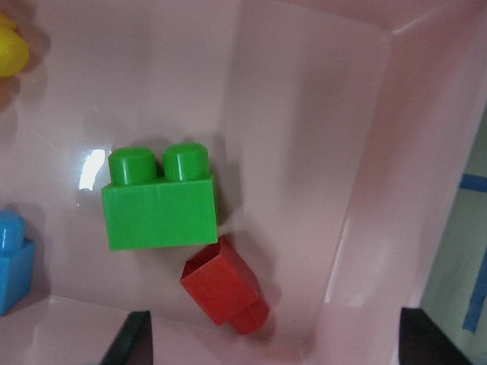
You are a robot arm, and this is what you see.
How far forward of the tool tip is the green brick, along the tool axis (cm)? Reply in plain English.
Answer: Around 7.5 cm forward.
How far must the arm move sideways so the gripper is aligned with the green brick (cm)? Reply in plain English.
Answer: 6.4 cm to the left to line up with the green brick.
